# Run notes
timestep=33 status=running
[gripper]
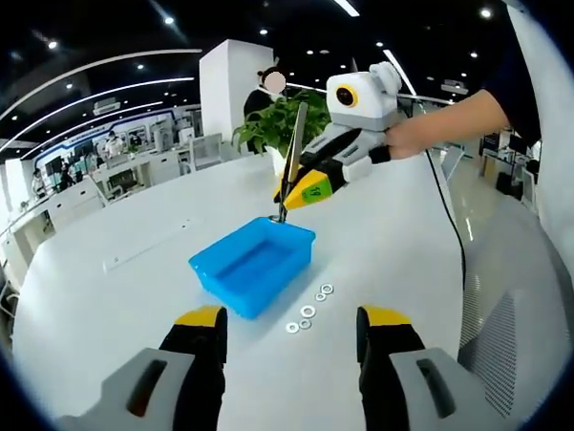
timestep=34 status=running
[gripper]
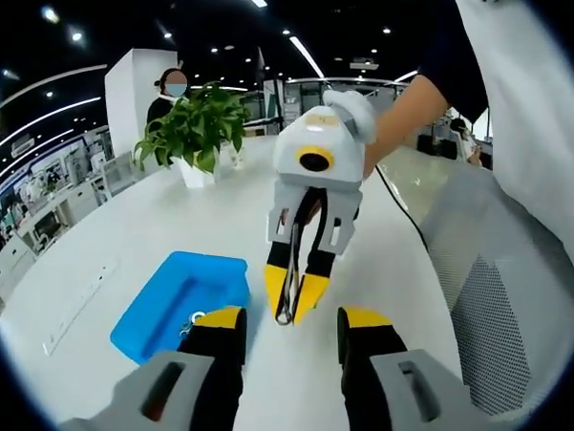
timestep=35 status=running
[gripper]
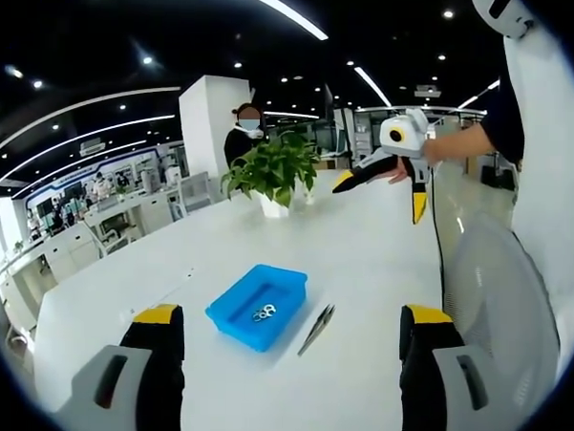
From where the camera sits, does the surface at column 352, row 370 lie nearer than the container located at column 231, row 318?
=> yes
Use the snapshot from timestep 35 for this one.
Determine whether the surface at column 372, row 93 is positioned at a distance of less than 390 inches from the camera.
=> yes
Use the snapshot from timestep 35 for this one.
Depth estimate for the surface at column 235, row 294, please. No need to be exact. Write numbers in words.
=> fourteen inches
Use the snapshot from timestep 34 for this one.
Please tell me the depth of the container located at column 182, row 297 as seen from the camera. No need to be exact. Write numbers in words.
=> nine inches
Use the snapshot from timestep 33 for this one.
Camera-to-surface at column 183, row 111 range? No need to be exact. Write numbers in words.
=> one hundred ninety-four inches
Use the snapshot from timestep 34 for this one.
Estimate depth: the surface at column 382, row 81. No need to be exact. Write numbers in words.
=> one hundred seventy-eight inches
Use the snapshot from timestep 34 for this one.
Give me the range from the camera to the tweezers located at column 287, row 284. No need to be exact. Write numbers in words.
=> six inches
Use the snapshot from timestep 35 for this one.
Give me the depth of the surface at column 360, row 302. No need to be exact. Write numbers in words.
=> thirteen inches
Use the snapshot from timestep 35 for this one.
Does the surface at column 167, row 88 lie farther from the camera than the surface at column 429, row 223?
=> yes
